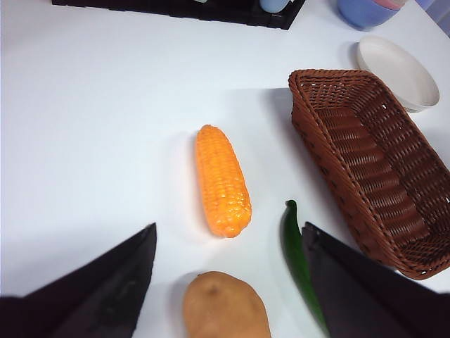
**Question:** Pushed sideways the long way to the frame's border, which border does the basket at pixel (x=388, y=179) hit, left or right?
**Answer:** Left.

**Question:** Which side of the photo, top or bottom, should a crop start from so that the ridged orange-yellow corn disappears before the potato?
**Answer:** Top.

